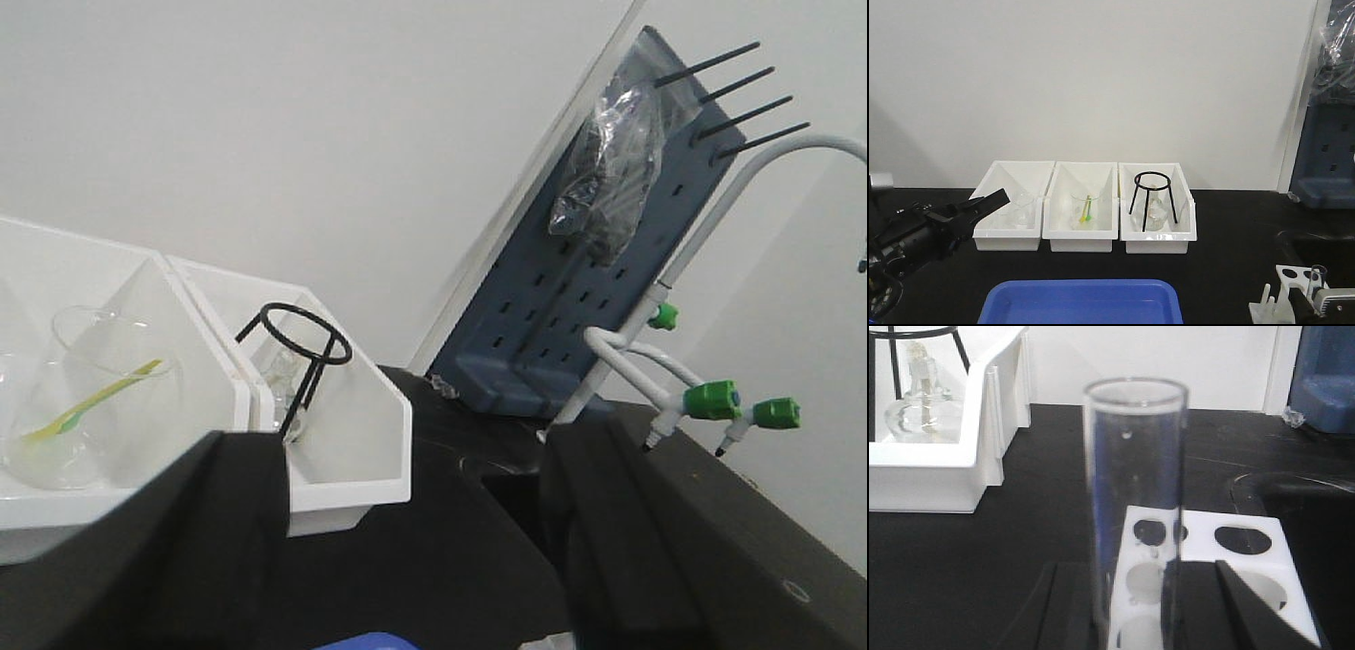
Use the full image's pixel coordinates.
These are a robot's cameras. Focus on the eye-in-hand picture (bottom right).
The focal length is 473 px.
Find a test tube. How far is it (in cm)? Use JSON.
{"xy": [1135, 468], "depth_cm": 8.7}
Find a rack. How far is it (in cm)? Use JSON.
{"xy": [1197, 520], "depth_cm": 25.5}
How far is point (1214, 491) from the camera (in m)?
0.43
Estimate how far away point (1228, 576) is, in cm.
10.1
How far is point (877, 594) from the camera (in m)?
0.30
